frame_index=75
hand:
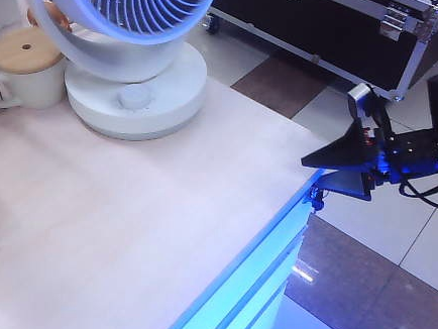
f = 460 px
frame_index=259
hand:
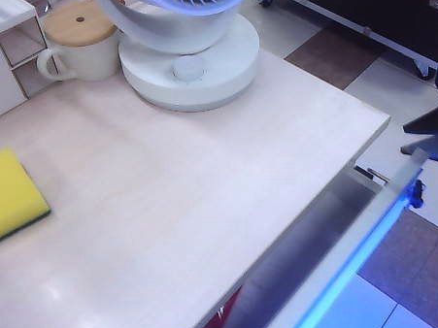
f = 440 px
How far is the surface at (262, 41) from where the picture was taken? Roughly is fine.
2.0 m
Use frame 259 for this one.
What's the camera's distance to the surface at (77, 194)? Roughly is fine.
0.6 m
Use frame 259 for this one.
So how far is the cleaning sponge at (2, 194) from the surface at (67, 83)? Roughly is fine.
0.2 m
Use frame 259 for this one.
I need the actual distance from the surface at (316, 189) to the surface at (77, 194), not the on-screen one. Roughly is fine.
0.3 m
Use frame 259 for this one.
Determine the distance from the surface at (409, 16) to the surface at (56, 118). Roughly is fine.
1.5 m
